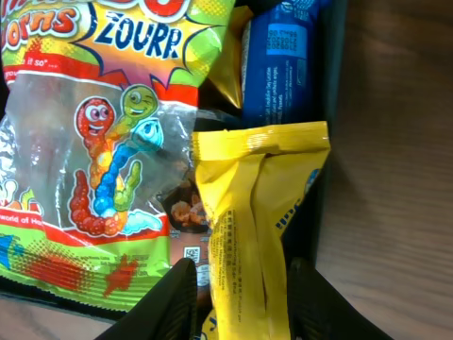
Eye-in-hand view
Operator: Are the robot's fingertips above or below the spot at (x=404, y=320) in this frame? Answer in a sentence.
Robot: The robot's fingertips appear above the spot at (x=404, y=320) in the frame.
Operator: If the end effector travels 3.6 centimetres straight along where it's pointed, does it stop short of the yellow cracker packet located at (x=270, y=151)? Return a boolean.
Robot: true
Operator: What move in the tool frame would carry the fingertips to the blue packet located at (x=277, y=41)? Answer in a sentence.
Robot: It's 2.0 centimetres to the right, 6.5 centimetres up and 10.4 centimetres forward in the gripper's frame.
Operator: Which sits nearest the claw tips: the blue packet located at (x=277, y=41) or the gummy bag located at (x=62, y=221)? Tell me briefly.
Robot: The gummy bag, it's closer.
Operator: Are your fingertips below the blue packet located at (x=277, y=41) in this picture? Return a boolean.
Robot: True.
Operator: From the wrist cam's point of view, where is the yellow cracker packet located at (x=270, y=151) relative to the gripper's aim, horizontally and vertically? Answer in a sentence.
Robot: The offset is 1.3 centimetres to the right and 2.4 centimetres up.
